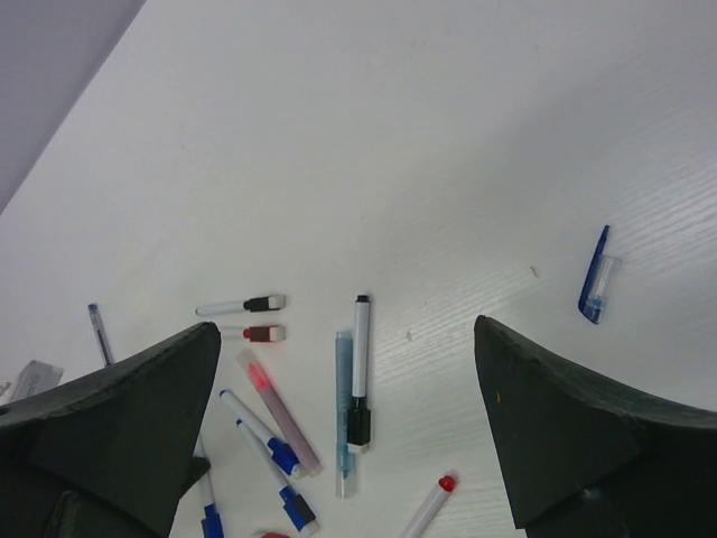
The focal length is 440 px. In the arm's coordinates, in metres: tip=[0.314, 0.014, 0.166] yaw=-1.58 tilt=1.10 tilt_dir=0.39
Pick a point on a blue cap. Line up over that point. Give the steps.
Blue cap: pixel (285, 458)
Going straight down, the gripper lands at: (497, 321)
Offset right in the picture ~ -0.168 m
Offset up in the picture ~ -0.106 m
Picture right, in the arm's axes = (cos(yaw), sin(yaw)) = (cos(-1.58), sin(-1.58)) = (-0.009, -1.000)
Picture up, in the arm's axes = (-sin(yaw), cos(yaw)) = (1.000, -0.009)
Move = offset right * picture right + offset up * picture up = -0.168 * (-0.009, -1.000) + (-0.106) * (1.000, -0.009) = (-0.104, 0.169) m
Target = tip + move = (0.314, 0.014) + (-0.104, 0.169) = (0.210, 0.183) m
Distance to move = sqrt((-0.104)**2 + 0.169**2) = 0.198 m
Lined up before the move (within 0.02 m)? 0.198 >= 0.02, so no
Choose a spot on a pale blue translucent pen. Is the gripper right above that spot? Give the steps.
Pale blue translucent pen: pixel (344, 341)
Going straight down, the gripper lands at: (497, 321)
Offset right in the picture ~ -0.109 m
Offset up in the picture ~ -0.014 m
Picture right, in the arm's axes = (cos(yaw), sin(yaw)) = (cos(-1.58), sin(-1.58)) = (-0.009, -1.000)
Picture up, in the arm's axes = (-sin(yaw), cos(yaw)) = (1.000, -0.009)
Move = offset right * picture right + offset up * picture up = -0.109 * (-0.009, -1.000) + (-0.014) * (1.000, -0.009) = (-0.013, 0.109) m
Target = tip + move = (0.314, 0.014) + (-0.013, 0.109) = (0.301, 0.123) m
Distance to move = sqrt((-0.013)**2 + 0.109**2) = 0.110 m
Lined up (within 0.02 m)? 0.110 >= 0.02, so no
